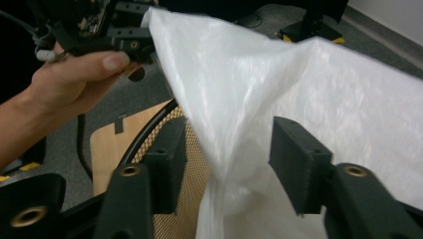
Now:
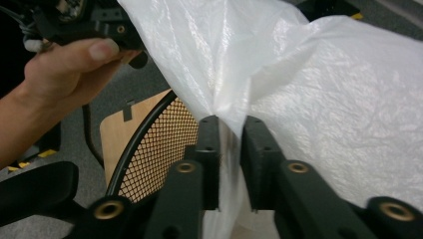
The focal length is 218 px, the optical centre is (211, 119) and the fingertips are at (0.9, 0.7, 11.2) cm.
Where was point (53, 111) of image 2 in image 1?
[52, 118]
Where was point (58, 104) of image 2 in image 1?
[59, 111]
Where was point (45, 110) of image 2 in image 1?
[45, 117]
